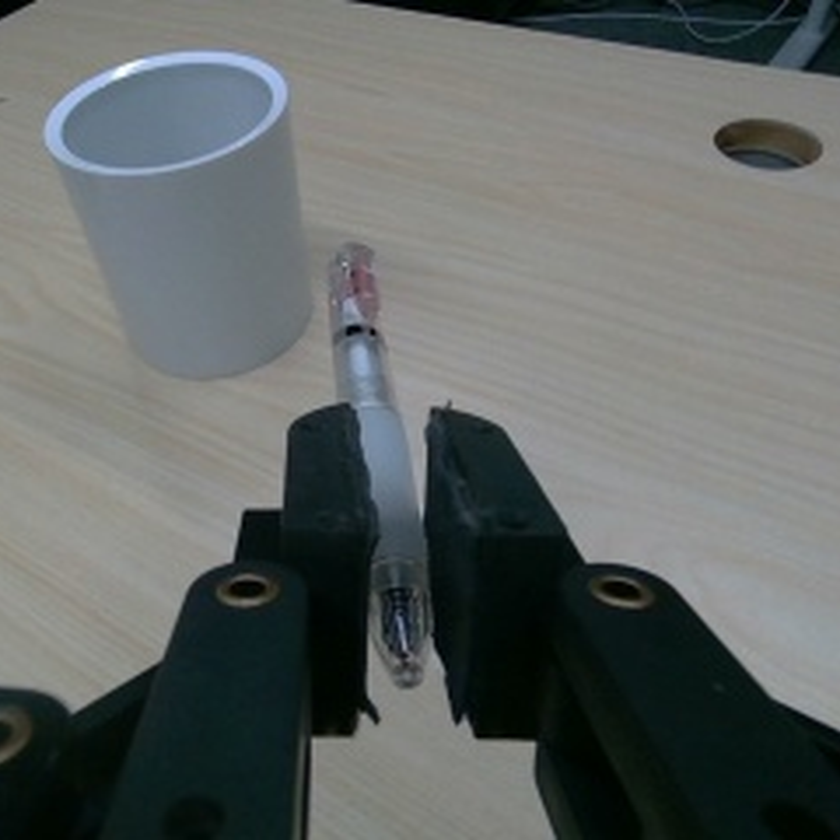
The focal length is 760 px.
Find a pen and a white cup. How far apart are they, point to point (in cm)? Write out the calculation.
Pen: at (400, 614), depth ≈ 9.1 cm
White cup: at (169, 131), depth ≈ 30.8 cm
Difference across the image ≈ 15.8 cm
Depth difference = 30.8 - 9.1 = 21.7 cm
Straight-line distance = sqrt(difference across the image^2 + depth difference^2) = sqrt(15.8^2 + 21.7^2) = 26.8 cm
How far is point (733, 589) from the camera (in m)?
0.229
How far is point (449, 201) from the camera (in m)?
0.374
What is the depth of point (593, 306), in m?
0.316
